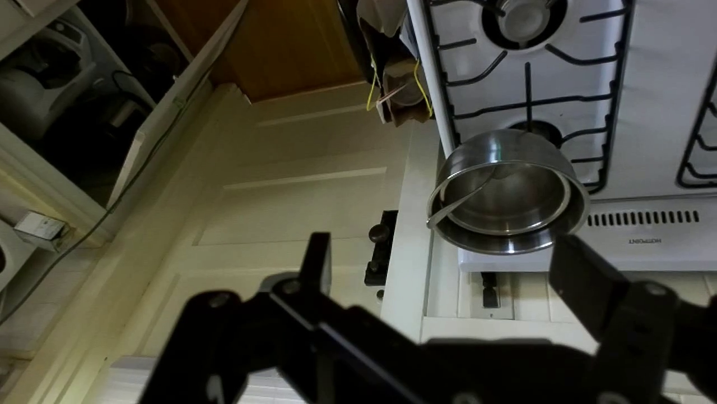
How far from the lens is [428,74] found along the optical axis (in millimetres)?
581

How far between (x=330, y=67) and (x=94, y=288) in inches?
43.04

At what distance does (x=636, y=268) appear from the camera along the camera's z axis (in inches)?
26.57

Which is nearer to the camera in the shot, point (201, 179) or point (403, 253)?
point (403, 253)

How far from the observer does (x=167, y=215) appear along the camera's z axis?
53.98 inches

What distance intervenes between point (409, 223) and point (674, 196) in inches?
19.12

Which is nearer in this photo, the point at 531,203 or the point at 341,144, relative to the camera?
the point at 531,203

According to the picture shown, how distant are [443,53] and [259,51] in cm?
121.9

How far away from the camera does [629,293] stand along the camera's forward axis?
115mm

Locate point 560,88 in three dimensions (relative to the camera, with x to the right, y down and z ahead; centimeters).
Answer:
(27.5, -15.9, 56.9)

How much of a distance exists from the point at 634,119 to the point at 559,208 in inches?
6.43

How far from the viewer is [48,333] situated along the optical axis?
1142mm

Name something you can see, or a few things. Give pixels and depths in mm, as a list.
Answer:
- utensil (462, 205): 638 mm
- smaller metal bowl (507, 197): 640 mm

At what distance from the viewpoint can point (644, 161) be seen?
2.066 ft

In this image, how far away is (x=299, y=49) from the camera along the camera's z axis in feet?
5.116

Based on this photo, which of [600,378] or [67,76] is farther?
[67,76]

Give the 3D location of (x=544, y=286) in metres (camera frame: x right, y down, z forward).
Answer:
(0.342, 0.156, 0.770)

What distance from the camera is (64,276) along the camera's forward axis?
1268 mm
